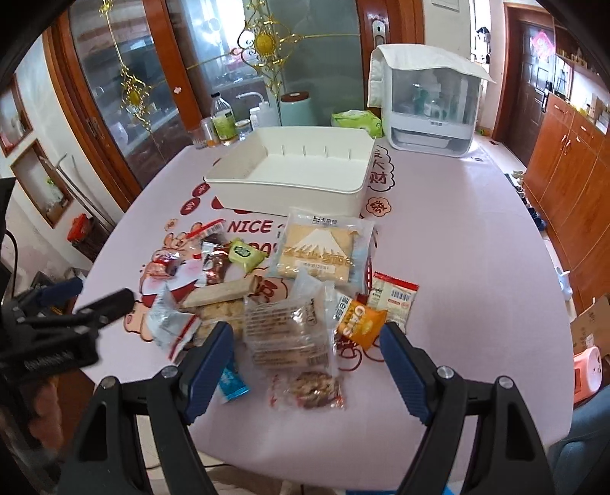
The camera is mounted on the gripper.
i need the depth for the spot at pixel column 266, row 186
About 37.8 centimetres
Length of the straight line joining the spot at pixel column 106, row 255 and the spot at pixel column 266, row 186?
About 51.3 centimetres
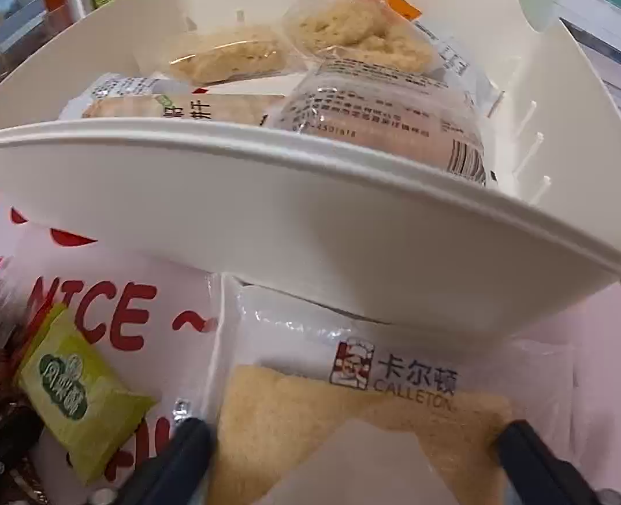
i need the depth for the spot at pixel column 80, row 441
About 10.0 centimetres
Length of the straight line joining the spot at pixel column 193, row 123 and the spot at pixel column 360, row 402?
About 8.1 centimetres
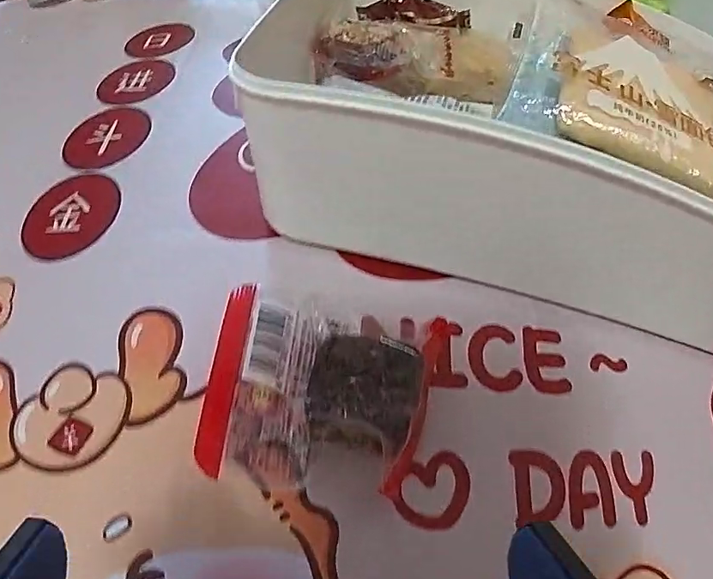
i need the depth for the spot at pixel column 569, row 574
About 8.3 centimetres
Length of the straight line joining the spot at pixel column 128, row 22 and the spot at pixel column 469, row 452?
About 43.4 centimetres
